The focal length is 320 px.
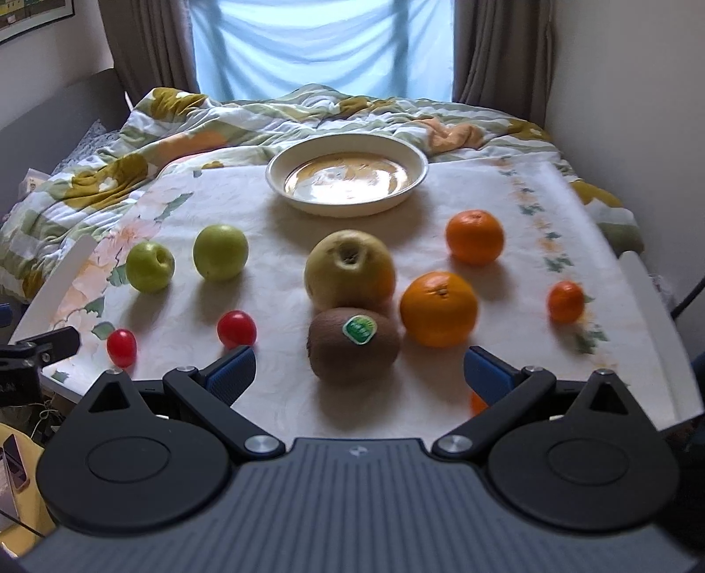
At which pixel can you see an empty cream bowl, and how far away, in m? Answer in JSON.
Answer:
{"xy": [347, 174], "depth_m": 0.407}

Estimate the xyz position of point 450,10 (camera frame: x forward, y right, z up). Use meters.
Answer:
(1.104, 0.428, 1.192)

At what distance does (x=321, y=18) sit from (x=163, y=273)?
1469 mm

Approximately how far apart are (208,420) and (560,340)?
10.30 inches

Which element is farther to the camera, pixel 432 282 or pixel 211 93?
pixel 211 93

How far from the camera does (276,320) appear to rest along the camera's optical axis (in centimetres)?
25.7

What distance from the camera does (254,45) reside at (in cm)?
126.0

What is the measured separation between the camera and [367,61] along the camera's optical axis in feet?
4.331

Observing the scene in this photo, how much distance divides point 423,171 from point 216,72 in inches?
61.11

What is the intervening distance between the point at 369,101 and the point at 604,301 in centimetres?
116.8

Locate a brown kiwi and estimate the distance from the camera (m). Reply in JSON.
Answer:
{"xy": [354, 348], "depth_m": 0.195}

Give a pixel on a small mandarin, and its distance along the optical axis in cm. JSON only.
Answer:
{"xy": [565, 301], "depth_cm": 22.7}

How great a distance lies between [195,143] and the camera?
34.25 inches

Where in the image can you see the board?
(652, 318)

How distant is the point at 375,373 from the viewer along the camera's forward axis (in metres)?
0.205

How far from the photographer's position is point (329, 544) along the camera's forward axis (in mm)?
34

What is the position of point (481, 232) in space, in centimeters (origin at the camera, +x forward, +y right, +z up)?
(27.1, 10.9, 3.4)

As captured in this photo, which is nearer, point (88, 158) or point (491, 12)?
point (88, 158)

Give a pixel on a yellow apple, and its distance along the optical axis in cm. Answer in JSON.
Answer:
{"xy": [349, 269], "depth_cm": 22.4}

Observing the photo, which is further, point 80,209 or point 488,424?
point 80,209

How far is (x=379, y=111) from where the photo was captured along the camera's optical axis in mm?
1060

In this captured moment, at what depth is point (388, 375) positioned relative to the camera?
0.721 feet
